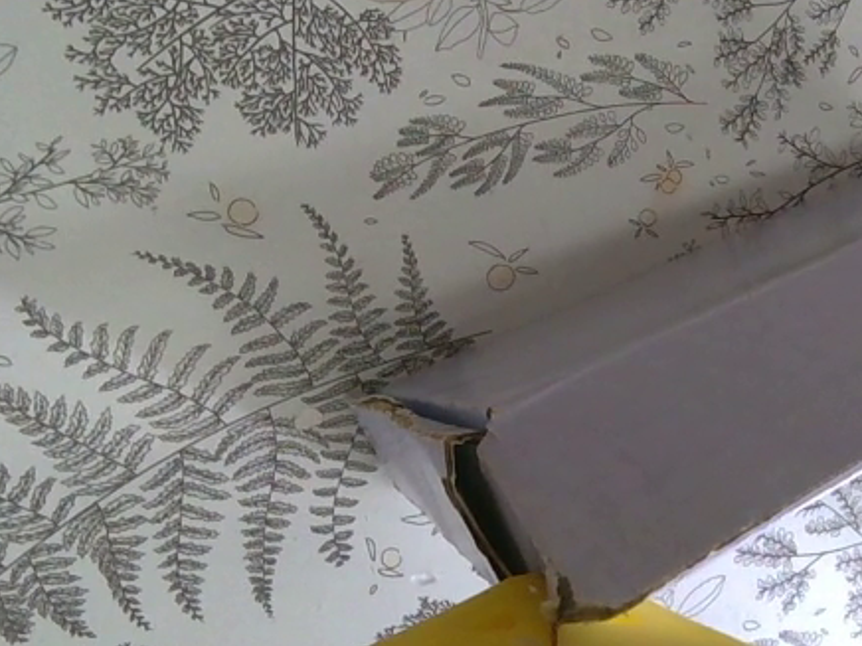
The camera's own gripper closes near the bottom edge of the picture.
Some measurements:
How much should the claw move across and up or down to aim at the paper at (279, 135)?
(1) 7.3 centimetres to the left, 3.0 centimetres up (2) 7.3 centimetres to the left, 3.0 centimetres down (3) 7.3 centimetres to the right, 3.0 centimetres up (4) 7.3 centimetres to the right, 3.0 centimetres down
1
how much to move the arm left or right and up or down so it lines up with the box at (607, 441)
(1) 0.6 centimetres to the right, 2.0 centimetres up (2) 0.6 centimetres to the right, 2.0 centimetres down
1
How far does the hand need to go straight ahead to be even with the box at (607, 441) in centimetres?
0.8 centimetres
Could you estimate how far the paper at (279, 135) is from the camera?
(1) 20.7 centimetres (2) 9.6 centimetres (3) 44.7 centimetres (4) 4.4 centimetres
1
